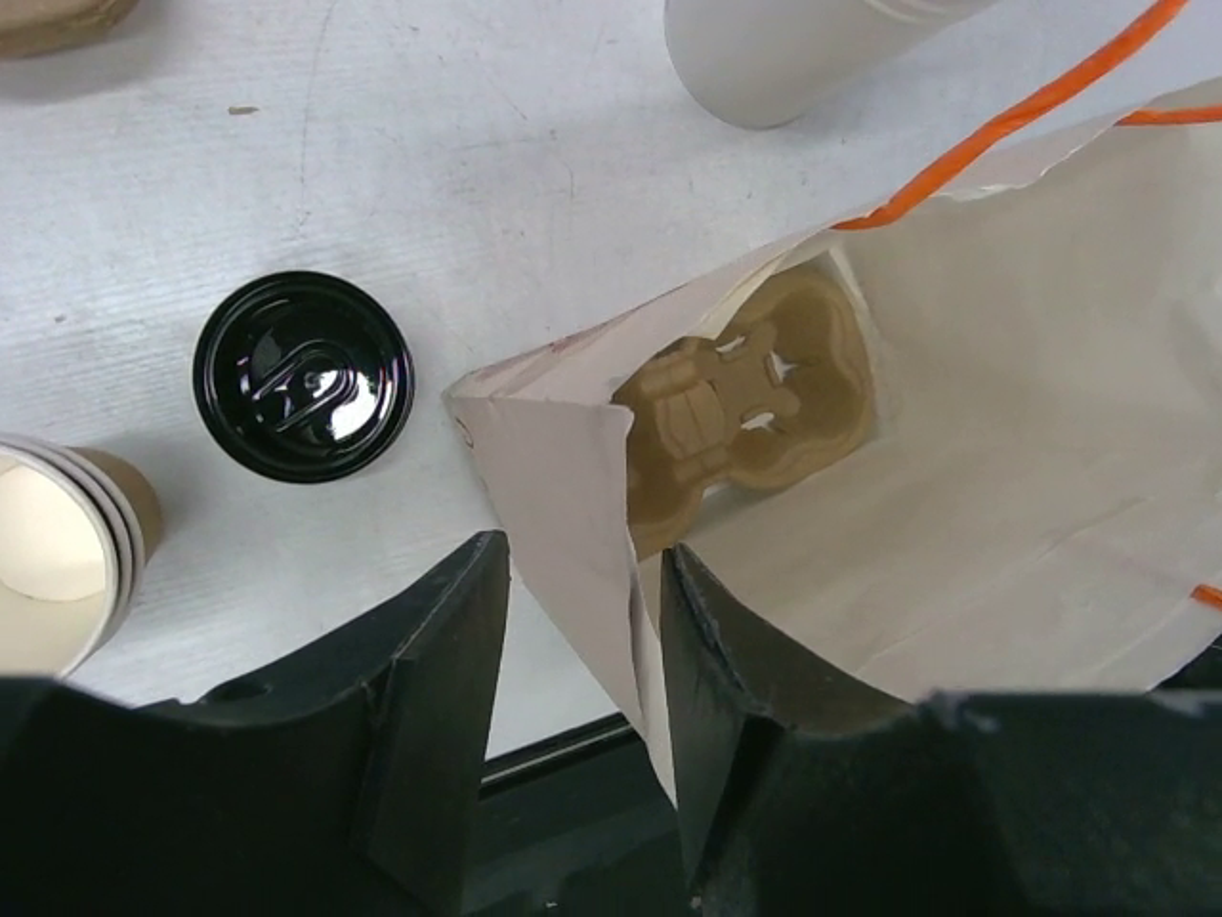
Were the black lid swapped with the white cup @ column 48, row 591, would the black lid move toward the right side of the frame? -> no
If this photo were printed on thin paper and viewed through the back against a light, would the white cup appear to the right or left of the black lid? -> right
